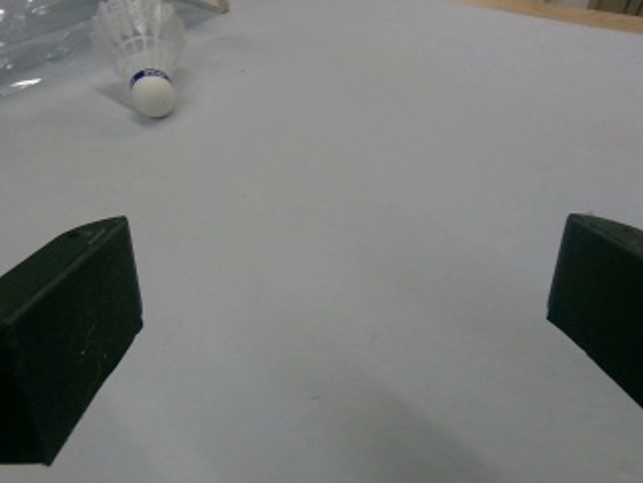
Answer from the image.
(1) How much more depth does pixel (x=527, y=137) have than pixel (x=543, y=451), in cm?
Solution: 11.3cm.
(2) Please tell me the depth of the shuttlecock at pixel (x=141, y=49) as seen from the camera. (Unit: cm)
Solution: 28.0cm.
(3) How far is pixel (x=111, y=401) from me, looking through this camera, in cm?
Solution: 14.9cm.
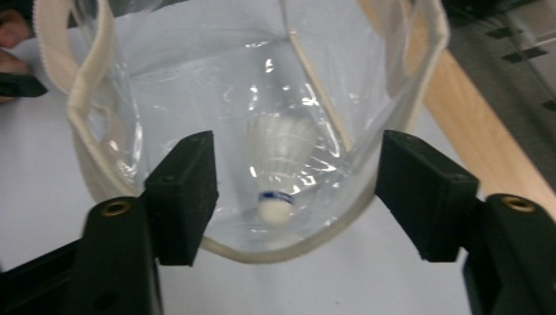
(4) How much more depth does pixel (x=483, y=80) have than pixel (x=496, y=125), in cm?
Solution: 85.0cm.
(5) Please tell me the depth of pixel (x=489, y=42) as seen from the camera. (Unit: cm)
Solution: 130.1cm.
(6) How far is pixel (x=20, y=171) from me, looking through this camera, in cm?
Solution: 30.3cm.
